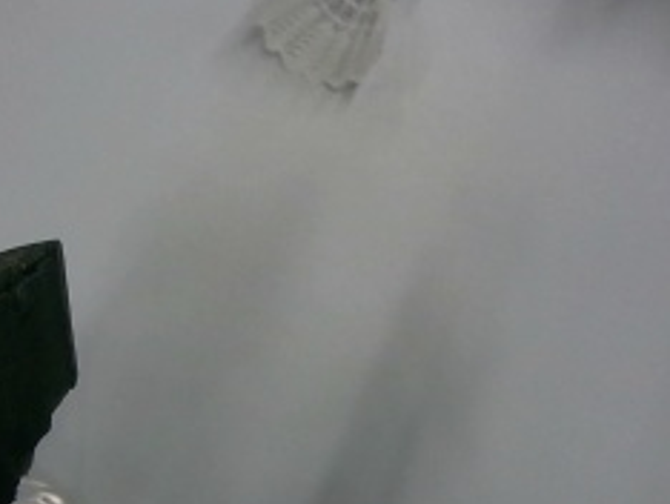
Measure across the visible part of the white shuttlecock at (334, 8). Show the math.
Actual span ≈ 6.2 cm
Opposite edges: (254, 6), (389, 10)
Span in the image = √((389 - 254)² + (10 - 6)²) = 135 px
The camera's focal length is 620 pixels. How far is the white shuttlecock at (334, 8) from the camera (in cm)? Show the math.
Distance from the camera = focal length · actual span / span in the image = 620 · 6.2 / 135 = 28.5 cm
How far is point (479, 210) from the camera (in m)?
0.244
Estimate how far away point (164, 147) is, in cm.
25.6
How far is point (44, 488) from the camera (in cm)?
19.9
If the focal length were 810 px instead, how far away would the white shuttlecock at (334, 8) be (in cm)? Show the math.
Distance from the camera = focal length · actual span / span in the image = 810 · 6.2 / 135 = 37.2 cm
